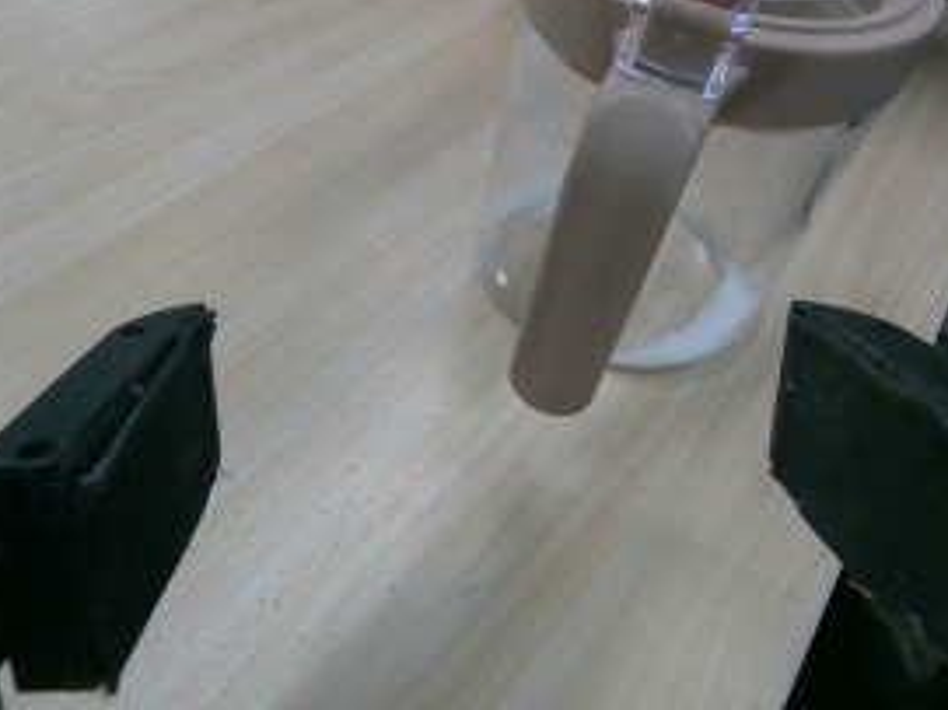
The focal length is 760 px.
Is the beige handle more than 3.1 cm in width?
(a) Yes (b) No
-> (b) No
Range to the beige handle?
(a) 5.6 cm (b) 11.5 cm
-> (b) 11.5 cm
